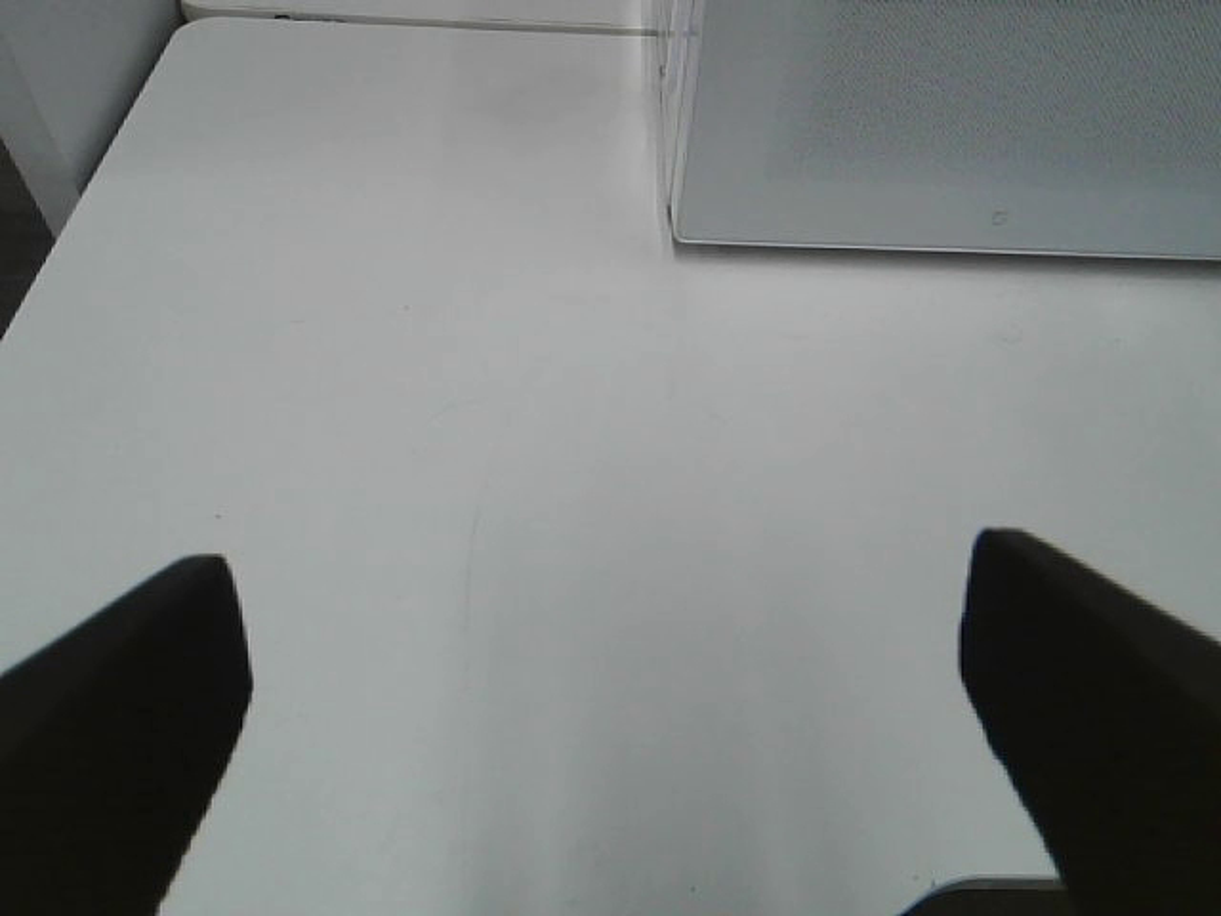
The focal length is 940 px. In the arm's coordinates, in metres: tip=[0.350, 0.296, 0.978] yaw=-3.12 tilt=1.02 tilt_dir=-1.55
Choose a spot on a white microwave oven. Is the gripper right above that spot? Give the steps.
White microwave oven: pixel (935, 124)
Going straight down, the gripper lands: below the picture
Offset right in the picture ≈ 0.168 m
Offset up in the picture ≈ 0.355 m
Picture right, in the arm's axes = (cos(yaw), sin(yaw)) = (cos(-3.12), sin(-3.12)) = (-1.000, -0.022)
Picture up, in the arm's axes = (-sin(yaw), cos(yaw)) = (0.022, -1.000)
Move = offset right × picture right + offset up × picture up = 0.168 × (-1.000, -0.022) + 0.355 × (0.022, -1.000) = (-0.160, -0.359) m
New position = tip + move = (0.350, 0.296) + (-0.160, -0.359) = (0.190, -0.063) m
Distance to move = √((-0.160)² + (-0.359)²) = 0.393 m
Lined up (within 0.02 m)? 0.393 ≥ 0.02, so no
